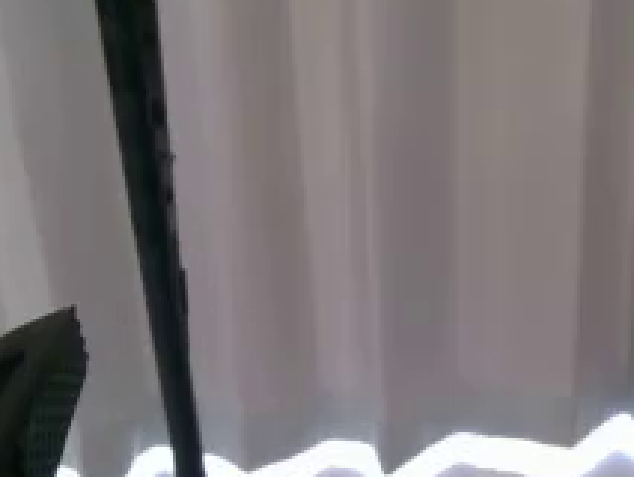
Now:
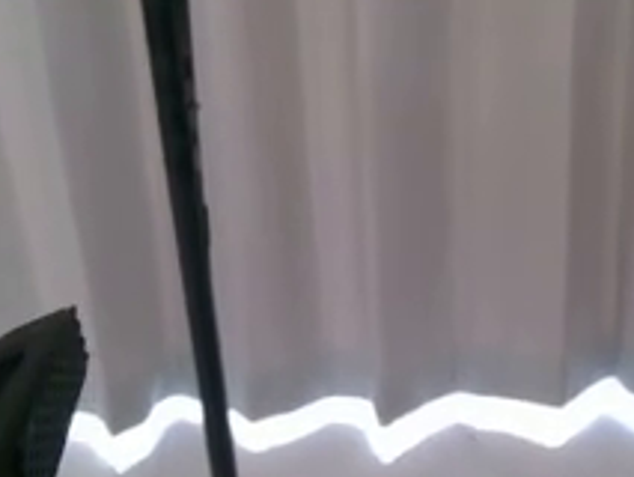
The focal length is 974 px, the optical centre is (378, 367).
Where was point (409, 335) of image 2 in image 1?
[411, 375]
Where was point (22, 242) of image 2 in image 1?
out of view
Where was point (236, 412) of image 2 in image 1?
[226, 464]
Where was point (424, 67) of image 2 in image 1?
[429, 93]
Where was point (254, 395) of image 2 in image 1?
[247, 441]
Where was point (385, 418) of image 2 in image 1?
[388, 465]
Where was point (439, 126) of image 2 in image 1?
[445, 157]
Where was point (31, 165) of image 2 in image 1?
out of view
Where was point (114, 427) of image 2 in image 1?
out of view
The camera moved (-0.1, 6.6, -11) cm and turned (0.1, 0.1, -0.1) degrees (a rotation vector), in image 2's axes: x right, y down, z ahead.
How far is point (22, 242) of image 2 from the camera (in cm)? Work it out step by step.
Match in image 1: out of view, so can't triangulate
Depth by eye: about 131.1 cm
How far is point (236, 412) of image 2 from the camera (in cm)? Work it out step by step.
Match in image 1: (226, 464)
Lens distortion: small
With the camera's turn undone = (226, 464) rotated by (-0.1, -0.1, 0.1) degrees = (224, 465)
Disparity in y = 465 - 412 = 53 px
Pixels from centre = 465 - 367 = 98 px
Depth = (focal length * move down - pixels from centre * move ahead) / disparity = (974 * 6.6 - 98 * (-11)) / 53 = (6428.4 - (-1078)) / 53 = 7506.4 / 53 = 141.6 cm
